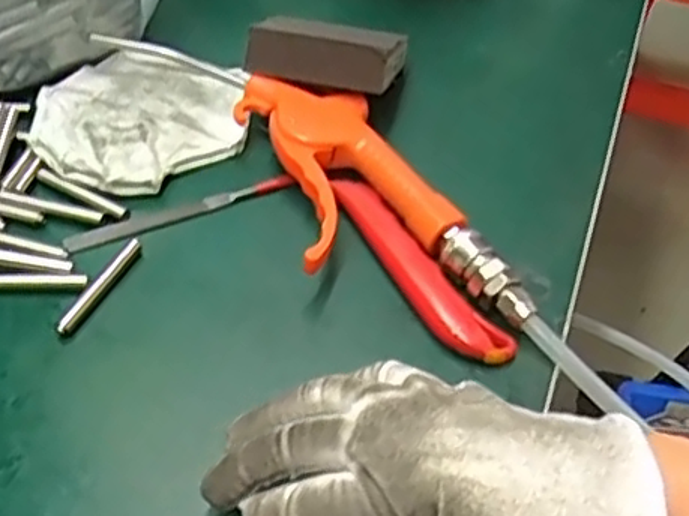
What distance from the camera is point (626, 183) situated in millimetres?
1438

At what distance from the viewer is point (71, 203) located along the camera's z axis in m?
0.42

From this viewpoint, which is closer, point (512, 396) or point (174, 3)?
point (512, 396)

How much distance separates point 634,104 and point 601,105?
3.873 feet

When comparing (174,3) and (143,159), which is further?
(174,3)

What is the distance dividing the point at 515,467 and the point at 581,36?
357 millimetres

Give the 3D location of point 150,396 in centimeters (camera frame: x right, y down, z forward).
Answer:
(-8.2, 5.8, 35.1)

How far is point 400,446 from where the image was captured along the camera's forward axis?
0.853 feet

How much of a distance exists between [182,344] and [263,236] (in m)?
0.07

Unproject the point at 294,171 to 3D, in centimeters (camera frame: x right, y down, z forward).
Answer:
(-2.4, -4.2, 41.0)

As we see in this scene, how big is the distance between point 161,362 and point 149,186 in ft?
0.33

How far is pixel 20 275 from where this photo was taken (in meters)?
0.39

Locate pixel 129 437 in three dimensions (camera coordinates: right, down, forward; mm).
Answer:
(-87, 73, 338)

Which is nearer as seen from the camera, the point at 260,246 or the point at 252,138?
the point at 260,246

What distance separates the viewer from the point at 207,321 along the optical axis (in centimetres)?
37.9

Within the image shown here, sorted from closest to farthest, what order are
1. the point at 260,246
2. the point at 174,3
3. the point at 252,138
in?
the point at 260,246, the point at 252,138, the point at 174,3

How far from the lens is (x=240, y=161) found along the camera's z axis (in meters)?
0.45

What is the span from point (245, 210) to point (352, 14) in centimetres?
20.1

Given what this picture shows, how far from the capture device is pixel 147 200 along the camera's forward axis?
1.380ft

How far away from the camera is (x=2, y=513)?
313 mm

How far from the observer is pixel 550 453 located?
0.849 ft

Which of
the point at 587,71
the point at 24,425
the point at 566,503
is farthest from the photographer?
the point at 587,71

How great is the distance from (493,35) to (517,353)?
24.6 centimetres
